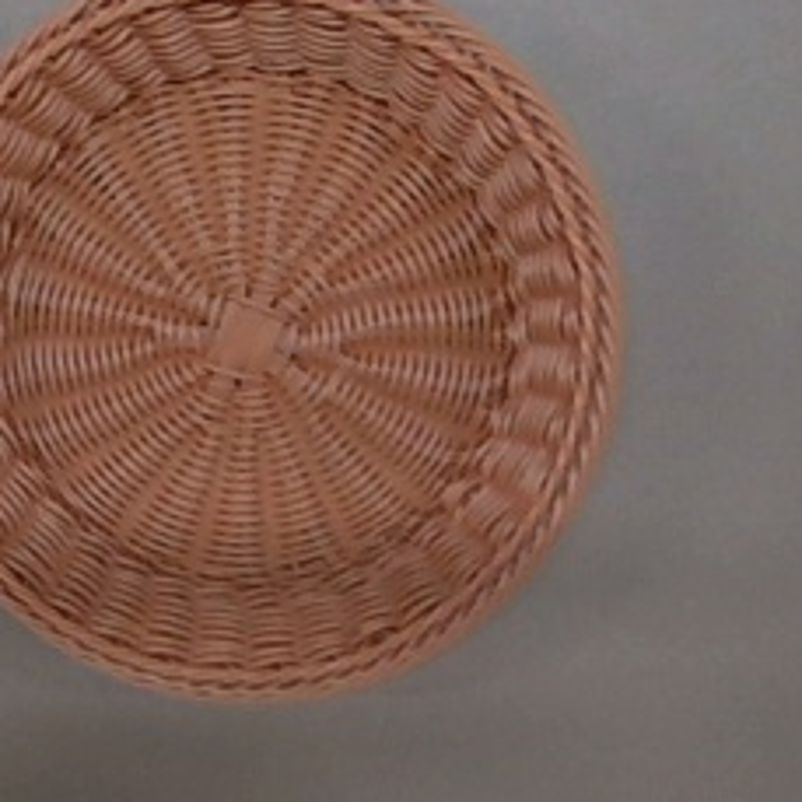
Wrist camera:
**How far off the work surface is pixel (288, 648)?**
It's 0.042 metres up.

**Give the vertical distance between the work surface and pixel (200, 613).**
It's 0.030 metres up.

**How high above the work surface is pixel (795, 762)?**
It's 0.000 metres up.

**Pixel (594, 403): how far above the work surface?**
Its height is 0.056 metres.

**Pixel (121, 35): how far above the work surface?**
Its height is 0.049 metres.

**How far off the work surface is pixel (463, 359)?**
It's 0.015 metres up.

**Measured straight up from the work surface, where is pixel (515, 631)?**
It's 0.000 metres up.

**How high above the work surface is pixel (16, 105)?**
It's 0.050 metres up.

